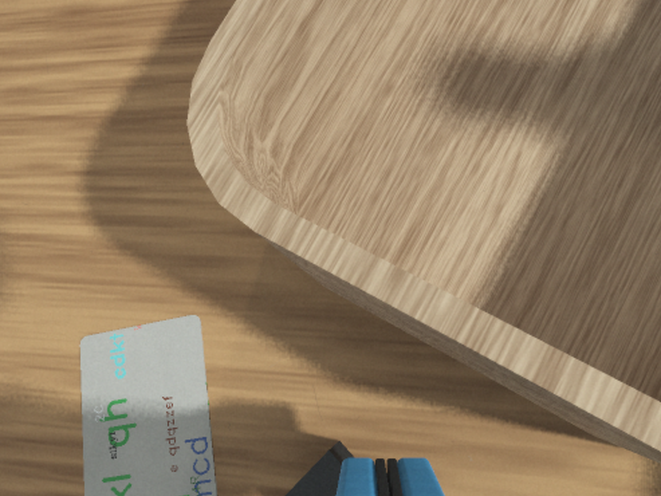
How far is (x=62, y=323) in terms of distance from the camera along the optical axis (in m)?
0.211

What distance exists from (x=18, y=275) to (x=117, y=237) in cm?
5.0

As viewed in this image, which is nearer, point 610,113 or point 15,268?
point 610,113

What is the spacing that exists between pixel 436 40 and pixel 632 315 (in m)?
0.130

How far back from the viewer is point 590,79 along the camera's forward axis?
190 millimetres

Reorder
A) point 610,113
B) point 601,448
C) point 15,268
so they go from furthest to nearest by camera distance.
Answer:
point 15,268, point 610,113, point 601,448

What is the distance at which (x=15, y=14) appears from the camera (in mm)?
257

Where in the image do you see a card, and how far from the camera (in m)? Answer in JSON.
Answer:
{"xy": [146, 414], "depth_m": 0.194}

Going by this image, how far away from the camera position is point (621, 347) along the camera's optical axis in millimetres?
167

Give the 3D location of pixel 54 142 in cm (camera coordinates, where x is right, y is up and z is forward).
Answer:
(-13.2, 5.0, 23.4)

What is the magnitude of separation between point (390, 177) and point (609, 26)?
10.5 cm

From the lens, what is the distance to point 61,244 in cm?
22.0

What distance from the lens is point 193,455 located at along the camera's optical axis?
0.187 meters

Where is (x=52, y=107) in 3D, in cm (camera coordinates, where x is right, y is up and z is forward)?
(-13.5, 6.8, 23.9)

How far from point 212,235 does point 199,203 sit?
1.6 centimetres

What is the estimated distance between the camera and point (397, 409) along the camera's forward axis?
178 mm

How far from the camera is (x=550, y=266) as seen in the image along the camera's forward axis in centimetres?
17.7

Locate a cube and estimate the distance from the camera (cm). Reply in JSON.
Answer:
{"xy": [321, 479], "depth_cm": 15.7}

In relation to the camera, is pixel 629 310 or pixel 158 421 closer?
pixel 629 310
